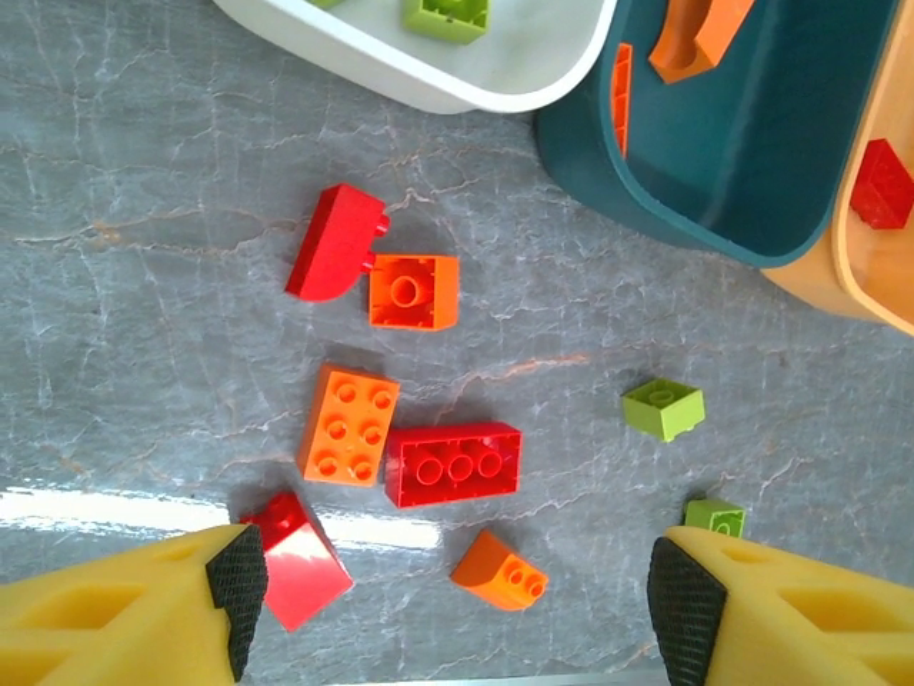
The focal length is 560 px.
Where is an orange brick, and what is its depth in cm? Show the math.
Position in the image: (350, 425)
Edge pixels: (335, 483), (361, 373)
Size in the image = sqrt((361 - 335)**2 + (483 - 373)**2) = 113 px
Real size ~ 4.8 cm
Depth = focal length * real size / size in the image = 560 * 4.8 / 113 = 23.8 cm
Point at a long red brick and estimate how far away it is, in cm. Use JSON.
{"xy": [453, 463], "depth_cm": 27.0}
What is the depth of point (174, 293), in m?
0.221
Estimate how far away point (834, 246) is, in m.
0.289
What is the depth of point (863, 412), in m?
0.448
